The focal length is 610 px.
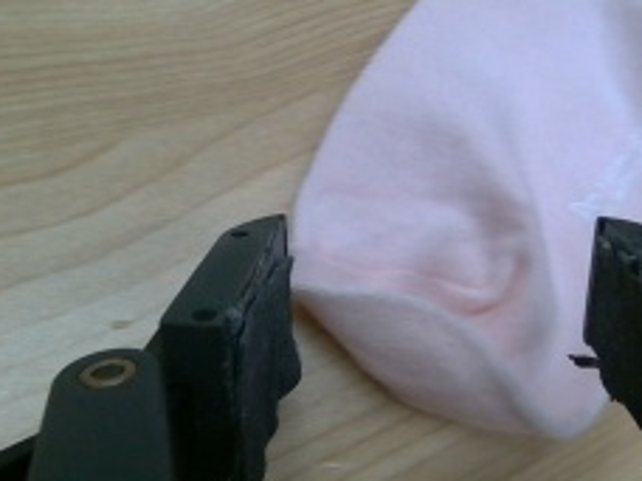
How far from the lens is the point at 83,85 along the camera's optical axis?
127mm

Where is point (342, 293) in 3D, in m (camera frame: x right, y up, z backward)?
(0.004, -0.010, -0.111)

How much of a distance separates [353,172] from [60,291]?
0.059 meters

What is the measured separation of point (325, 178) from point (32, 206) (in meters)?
0.055

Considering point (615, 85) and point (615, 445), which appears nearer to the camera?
point (615, 445)

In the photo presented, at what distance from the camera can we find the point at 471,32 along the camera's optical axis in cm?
14.6

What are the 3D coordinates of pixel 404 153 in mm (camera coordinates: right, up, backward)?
(18, 19, -130)

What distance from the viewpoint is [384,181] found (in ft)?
0.419

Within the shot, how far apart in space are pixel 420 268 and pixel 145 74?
69mm

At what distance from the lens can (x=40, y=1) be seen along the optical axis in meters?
0.132

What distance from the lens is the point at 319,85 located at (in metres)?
0.136

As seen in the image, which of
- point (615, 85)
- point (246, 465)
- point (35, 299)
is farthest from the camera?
point (615, 85)

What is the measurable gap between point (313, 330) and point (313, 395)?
1.2 centimetres

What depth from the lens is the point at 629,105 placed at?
5.83 inches

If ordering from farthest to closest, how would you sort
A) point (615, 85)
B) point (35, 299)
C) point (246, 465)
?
point (615, 85), point (35, 299), point (246, 465)

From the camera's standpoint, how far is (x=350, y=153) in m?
0.129

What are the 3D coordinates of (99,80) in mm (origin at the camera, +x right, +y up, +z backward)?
(-44, 32, -128)

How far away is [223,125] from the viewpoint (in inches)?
5.06

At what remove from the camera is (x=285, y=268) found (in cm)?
9.4

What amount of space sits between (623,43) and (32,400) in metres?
0.158

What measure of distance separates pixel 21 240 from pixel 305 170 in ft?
0.177

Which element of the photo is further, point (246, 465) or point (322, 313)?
point (322, 313)
